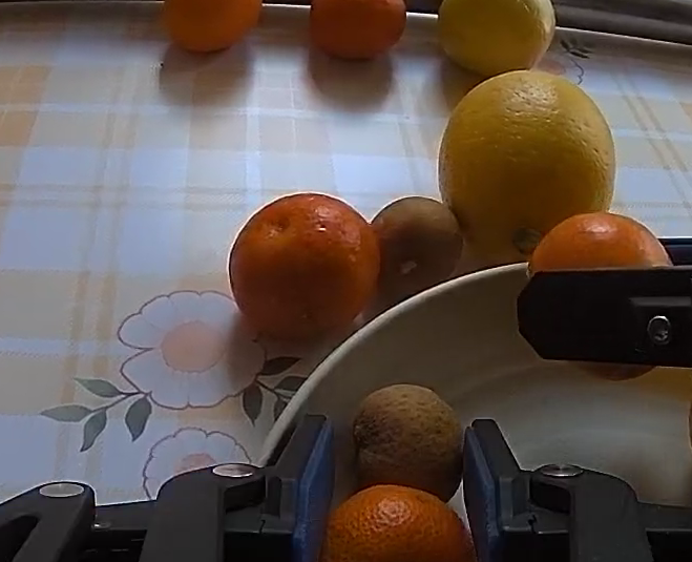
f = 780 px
I want the one farther from the camera, the spot at pixel <352, 557> or the spot at pixel <612, 237>.
The spot at pixel <612, 237>.
Measure how far the spot at pixel <352, 557> and the spot at pixel <609, 454> are from each other. Measure in mm.
96 millimeters.
farther from camera: the spot at pixel <451, 128> or the spot at pixel <609, 454>?
The spot at pixel <451, 128>.
How far is the spot at pixel <290, 212> located from the spot at pixel <451, 128>? Measure in mm.
57 millimeters.
How far away from the viewer does the spot at pixel <290, 212> sit? Measure in mm.
200 millimeters.
Tell me the depth offset from the spot at pixel <47, 477> to the spot at pixel <167, 304>. Measure in mm.
39 millimeters.
